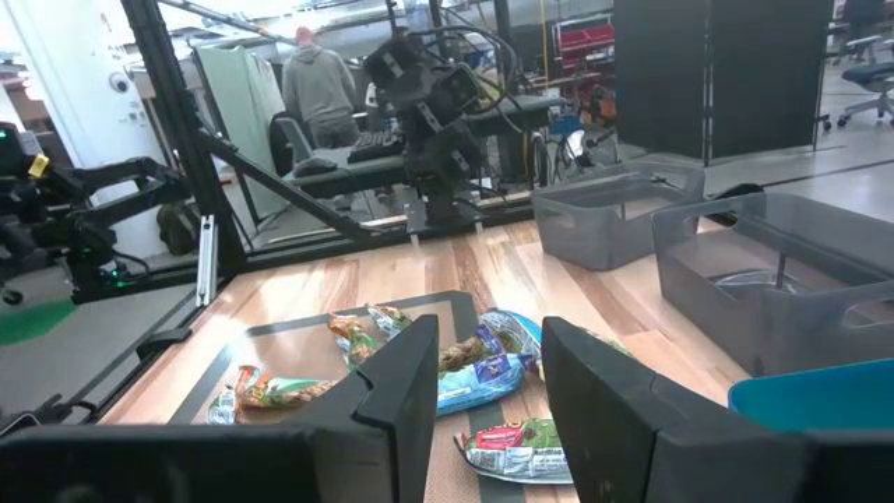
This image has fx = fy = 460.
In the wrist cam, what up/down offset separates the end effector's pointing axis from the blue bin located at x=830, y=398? Down 9.9 cm.
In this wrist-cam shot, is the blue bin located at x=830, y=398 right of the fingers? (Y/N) Y.
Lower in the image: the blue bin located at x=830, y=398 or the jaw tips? The blue bin located at x=830, y=398.
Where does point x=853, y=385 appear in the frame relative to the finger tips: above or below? Below.
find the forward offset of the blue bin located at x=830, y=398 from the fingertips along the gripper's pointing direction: 10.0 cm.
